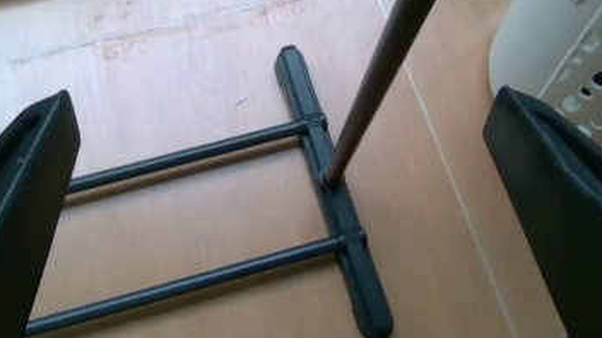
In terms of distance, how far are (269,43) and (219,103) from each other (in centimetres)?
8.7

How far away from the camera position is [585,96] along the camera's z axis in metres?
0.440

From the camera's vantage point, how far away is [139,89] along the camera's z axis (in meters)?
0.544

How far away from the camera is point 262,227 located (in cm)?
51.1

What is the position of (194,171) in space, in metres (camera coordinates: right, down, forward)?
(-0.101, 0.002, 0.518)

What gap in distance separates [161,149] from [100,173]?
0.203 feet

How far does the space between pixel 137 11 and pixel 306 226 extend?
0.290 m

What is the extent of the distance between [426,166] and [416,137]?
3.1 centimetres

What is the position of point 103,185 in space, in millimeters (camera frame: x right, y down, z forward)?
(-182, 15, 500)

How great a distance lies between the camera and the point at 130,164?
1.642 feet

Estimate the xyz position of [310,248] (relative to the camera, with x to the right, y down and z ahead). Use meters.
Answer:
(0.006, 0.068, 0.497)

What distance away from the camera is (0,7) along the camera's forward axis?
0.559 m

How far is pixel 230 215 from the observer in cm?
51.1

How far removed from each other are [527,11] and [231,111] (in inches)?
10.85

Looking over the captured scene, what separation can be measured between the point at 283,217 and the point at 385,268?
101 mm

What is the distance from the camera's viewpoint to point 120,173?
0.496 metres

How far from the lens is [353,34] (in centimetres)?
59.0

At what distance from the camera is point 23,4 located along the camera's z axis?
1.849 feet
